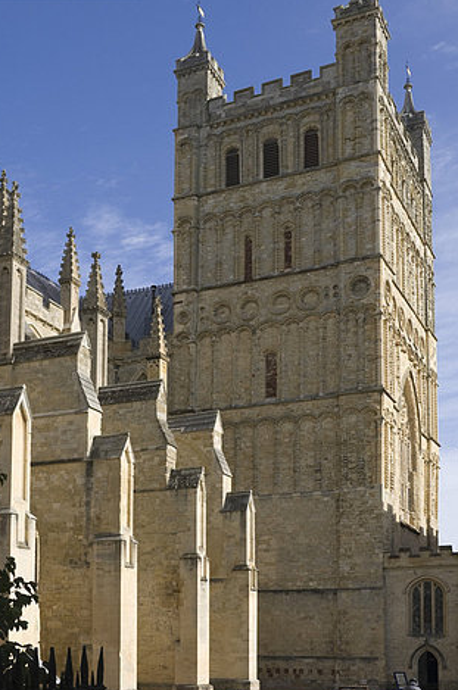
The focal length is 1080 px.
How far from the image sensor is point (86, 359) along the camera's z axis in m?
28.5

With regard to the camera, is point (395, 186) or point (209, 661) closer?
point (209, 661)

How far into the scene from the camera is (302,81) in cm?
4847

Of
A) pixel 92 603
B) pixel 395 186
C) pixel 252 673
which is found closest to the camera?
pixel 92 603

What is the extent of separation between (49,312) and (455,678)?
19.8 m

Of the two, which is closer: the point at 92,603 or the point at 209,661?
the point at 92,603

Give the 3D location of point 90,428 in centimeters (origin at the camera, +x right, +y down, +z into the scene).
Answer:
(-355, 215, 2763)

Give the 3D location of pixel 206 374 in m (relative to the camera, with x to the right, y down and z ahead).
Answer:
(-0.96, 1.28, 46.83)

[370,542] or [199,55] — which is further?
[199,55]

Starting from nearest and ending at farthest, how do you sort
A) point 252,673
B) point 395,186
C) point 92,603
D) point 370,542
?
point 92,603 → point 252,673 → point 370,542 → point 395,186

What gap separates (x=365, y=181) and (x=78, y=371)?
21.3 m

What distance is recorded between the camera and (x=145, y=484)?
106ft

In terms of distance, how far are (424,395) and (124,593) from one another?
28.4 metres

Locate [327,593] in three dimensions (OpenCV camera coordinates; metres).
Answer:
(3.77, 9.52, 41.41)

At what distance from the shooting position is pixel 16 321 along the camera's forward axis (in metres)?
30.8

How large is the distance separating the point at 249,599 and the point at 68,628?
381 inches

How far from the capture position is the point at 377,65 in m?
46.5

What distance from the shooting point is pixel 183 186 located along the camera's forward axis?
162ft

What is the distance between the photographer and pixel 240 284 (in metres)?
47.2

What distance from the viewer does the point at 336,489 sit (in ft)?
139

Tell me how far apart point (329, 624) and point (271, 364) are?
11.1 meters

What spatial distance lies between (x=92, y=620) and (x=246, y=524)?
10332 mm

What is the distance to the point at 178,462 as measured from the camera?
37453mm
